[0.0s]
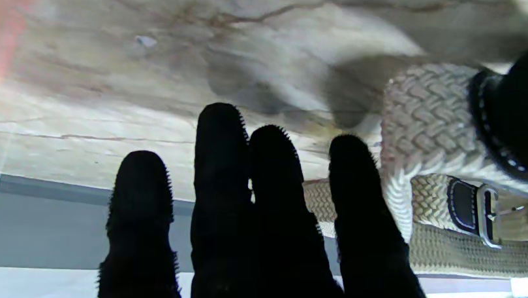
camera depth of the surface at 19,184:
0.38 m
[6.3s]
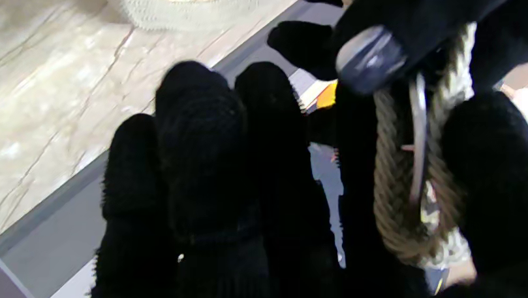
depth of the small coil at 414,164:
0.09 m
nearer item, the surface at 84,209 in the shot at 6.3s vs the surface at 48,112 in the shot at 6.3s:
The surface at 48,112 in the shot at 6.3s
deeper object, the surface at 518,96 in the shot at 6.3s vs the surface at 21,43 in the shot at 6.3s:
The surface at 518,96 in the shot at 6.3s
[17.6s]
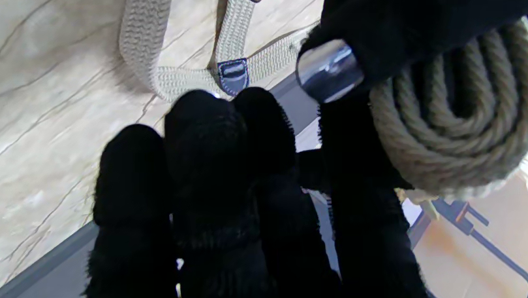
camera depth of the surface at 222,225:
0.08 m
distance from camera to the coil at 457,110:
0.09 m
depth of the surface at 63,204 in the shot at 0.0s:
0.40 m
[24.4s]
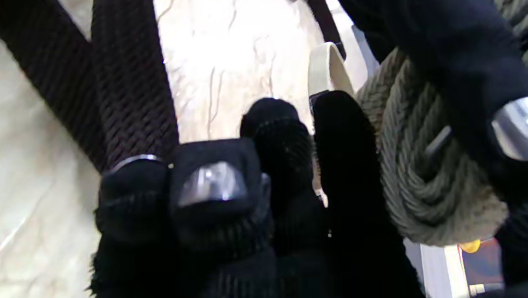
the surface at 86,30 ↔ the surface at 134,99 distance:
0.07 m
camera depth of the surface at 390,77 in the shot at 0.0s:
0.11 m
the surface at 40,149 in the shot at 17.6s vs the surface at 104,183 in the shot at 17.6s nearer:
The surface at 104,183 in the shot at 17.6s
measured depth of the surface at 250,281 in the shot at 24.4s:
0.07 m
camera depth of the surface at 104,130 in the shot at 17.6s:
0.31 m
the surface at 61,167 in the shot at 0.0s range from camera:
0.31 m
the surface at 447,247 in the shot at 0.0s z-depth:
0.20 m
